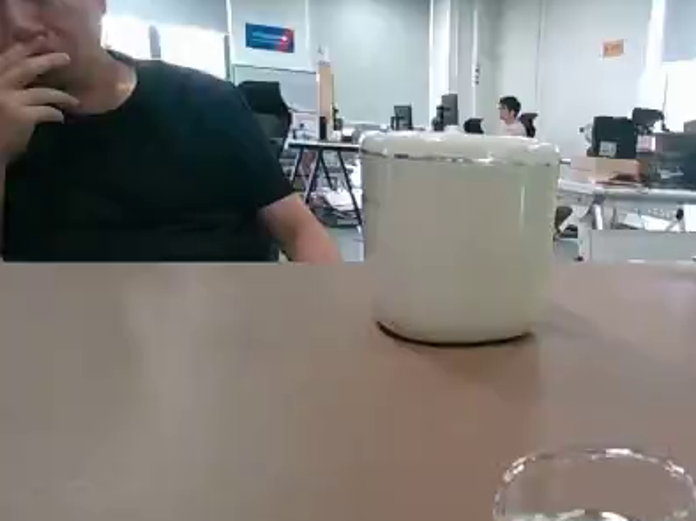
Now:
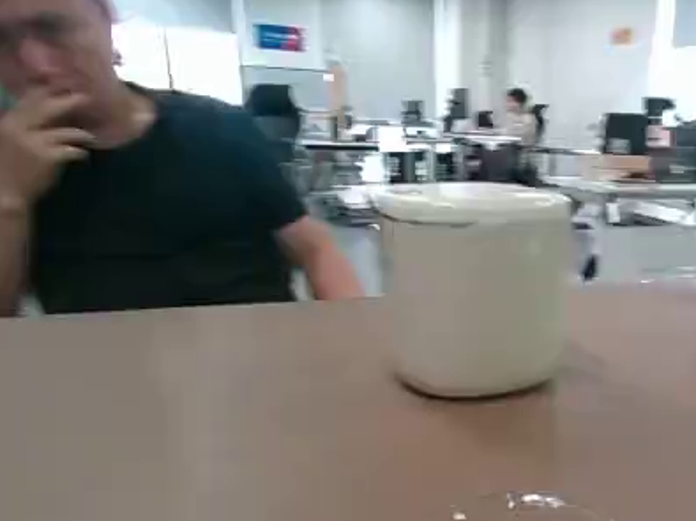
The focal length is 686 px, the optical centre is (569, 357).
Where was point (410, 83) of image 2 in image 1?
[401, 88]
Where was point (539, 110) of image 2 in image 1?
[530, 119]
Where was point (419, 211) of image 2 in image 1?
[407, 145]
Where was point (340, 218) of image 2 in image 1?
[325, 218]
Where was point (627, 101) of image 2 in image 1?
[617, 110]
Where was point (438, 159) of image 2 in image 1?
hidden
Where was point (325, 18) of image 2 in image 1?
[317, 20]
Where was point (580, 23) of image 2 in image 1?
[571, 34]
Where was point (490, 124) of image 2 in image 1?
[479, 131]
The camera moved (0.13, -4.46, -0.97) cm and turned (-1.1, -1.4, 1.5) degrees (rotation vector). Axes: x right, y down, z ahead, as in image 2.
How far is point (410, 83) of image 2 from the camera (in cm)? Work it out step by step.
In image 1: (401, 88)
Lens distortion: small
Without the rotation = (401, 88) rotated by (1.1, 1.4, -1.5) degrees = (410, 79)
Parallax in y = 79 - 83 = -4 px, too small to triangulate
Depth by eye ≈ 616.9 cm
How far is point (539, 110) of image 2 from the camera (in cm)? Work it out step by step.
In image 1: (530, 119)
Lens distortion: small
Without the rotation = (530, 119) rotated by (1.1, 1.4, -1.5) degrees = (540, 105)
Parallax in y = 105 - 110 = -5 px, too small to triangulate
Depth by eye ≈ 624.5 cm
